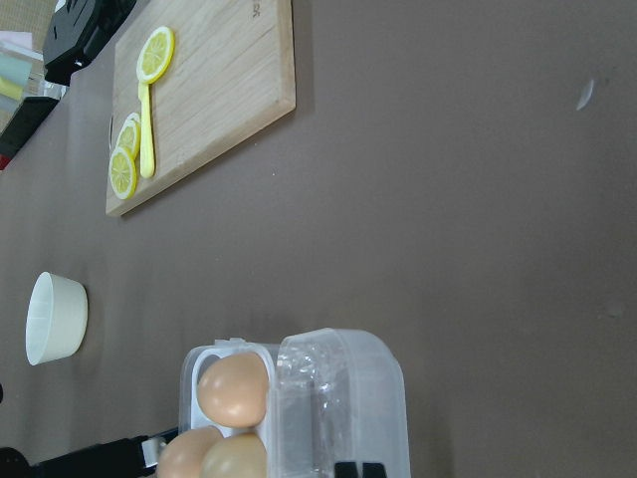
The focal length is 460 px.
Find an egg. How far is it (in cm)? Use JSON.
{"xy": [233, 385], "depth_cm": 23.2}
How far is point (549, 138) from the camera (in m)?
0.205
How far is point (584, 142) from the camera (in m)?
0.194
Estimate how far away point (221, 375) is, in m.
0.237
